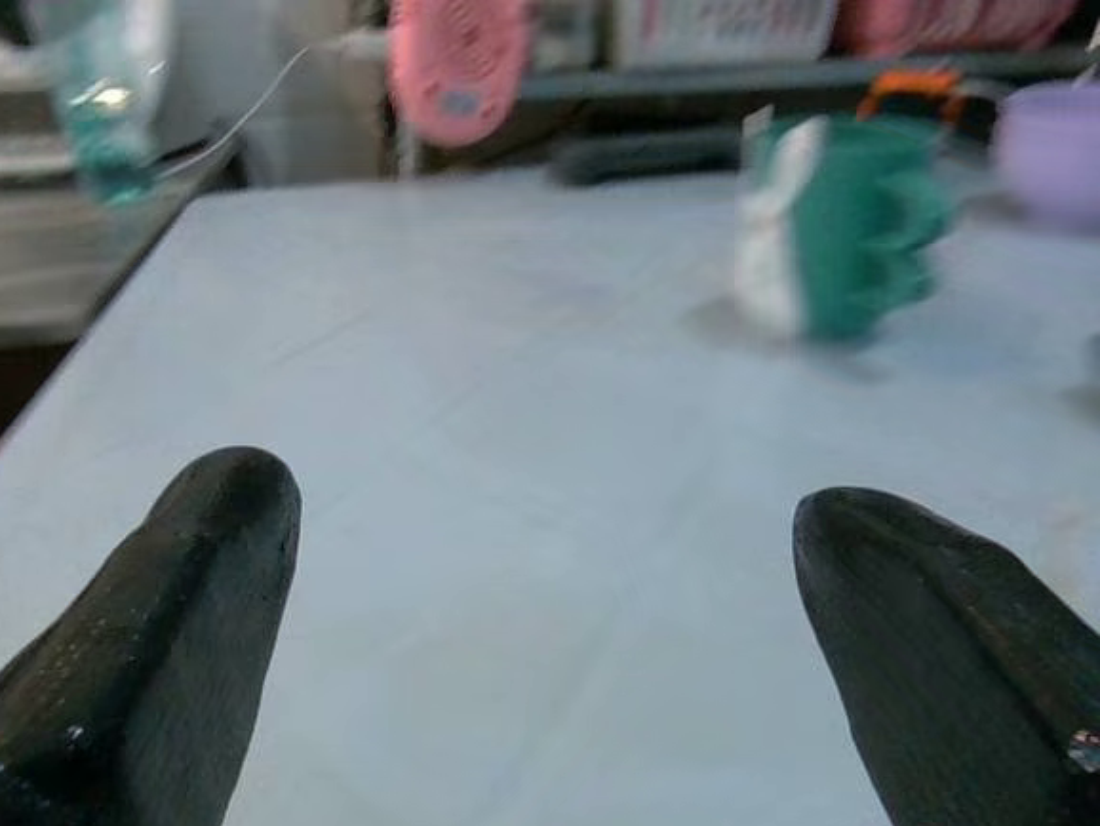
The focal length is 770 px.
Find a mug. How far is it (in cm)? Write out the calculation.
Pixel: (842, 227)
Opposite edges: (740, 221), (938, 237)
Span in pixels = √((938 - 740)² + (237 - 221)²) = 199 px
True span ≈ 8.4 cm
Depth = focal length × true span / span in pixels = 770 × 8.4 / 199 = 32.5 cm
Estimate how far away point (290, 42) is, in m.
0.958
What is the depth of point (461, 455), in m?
0.295
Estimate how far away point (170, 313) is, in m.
0.444
